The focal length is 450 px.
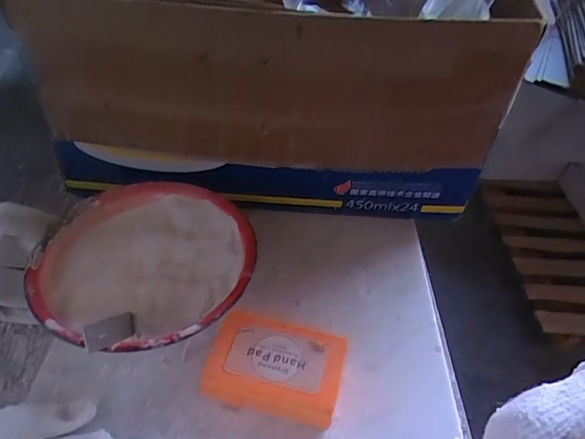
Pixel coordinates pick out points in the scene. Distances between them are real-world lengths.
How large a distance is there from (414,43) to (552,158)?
119.4cm

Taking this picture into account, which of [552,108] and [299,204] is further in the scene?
[552,108]

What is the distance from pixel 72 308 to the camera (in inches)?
12.73

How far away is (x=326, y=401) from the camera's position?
29.1 cm

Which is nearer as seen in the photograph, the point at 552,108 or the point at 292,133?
the point at 292,133

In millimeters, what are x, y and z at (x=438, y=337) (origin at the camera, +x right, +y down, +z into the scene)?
(121, 98, 368)

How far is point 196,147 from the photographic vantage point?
1.306 feet

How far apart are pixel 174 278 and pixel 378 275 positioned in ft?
0.597

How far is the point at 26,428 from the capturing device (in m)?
0.283

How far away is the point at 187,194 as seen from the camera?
1.339ft

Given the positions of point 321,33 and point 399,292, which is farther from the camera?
point 399,292

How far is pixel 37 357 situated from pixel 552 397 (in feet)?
1.123

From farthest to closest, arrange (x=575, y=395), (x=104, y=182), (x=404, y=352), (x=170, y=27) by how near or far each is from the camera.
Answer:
1. (x=104, y=182)
2. (x=404, y=352)
3. (x=170, y=27)
4. (x=575, y=395)

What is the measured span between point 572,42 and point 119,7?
1100 mm

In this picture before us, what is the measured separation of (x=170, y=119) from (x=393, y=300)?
0.247 m

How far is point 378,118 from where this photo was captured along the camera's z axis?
363 mm

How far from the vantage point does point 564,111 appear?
1.309m

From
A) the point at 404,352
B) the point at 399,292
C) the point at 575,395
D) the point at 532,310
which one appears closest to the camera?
the point at 575,395

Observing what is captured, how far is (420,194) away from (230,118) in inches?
7.79

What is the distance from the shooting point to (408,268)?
1.368 feet

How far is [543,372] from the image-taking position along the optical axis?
112.3 cm

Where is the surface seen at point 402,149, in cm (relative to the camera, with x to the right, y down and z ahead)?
(9.7, -6.1, 39.2)

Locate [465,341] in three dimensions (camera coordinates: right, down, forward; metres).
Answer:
(0.475, 0.334, 1.221)
